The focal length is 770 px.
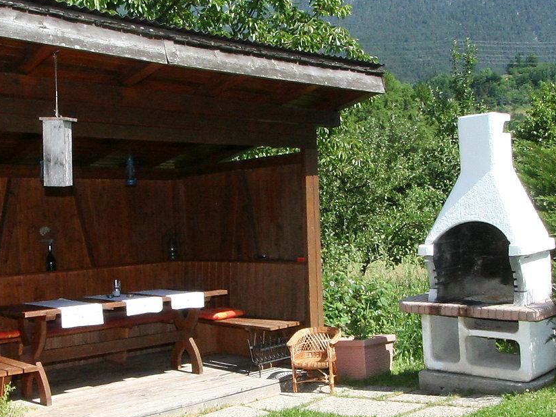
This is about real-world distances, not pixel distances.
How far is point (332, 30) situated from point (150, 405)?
324 inches

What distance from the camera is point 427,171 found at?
16637 millimetres

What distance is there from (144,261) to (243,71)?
4.26m

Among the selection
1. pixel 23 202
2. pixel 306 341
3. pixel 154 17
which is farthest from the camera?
pixel 154 17

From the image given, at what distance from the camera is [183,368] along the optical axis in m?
8.45

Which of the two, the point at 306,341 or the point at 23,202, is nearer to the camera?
the point at 306,341

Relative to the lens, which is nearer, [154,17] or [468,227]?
[468,227]

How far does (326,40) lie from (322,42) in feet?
0.34

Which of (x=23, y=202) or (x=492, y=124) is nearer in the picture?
(x=492, y=124)

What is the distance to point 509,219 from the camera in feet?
22.1

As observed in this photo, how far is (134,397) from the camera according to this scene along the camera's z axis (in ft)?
22.9

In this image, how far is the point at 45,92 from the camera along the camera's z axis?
5784mm

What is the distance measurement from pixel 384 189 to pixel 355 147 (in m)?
0.84

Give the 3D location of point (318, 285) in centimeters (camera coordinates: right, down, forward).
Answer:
(42, 82, 802)

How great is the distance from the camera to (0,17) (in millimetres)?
4808

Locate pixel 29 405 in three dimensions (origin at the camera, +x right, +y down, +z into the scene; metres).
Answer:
(-2.28, 1.81, 6.79)

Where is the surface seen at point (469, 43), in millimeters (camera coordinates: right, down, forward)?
(5491, -4719, 22799)

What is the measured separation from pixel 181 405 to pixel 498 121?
375 centimetres

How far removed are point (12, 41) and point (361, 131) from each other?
9896mm

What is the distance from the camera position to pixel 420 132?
1614 cm

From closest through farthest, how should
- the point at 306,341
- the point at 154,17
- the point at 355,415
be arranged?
1. the point at 355,415
2. the point at 306,341
3. the point at 154,17

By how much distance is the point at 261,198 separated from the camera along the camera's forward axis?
28.9 feet

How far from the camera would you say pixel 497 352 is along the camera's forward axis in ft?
25.5
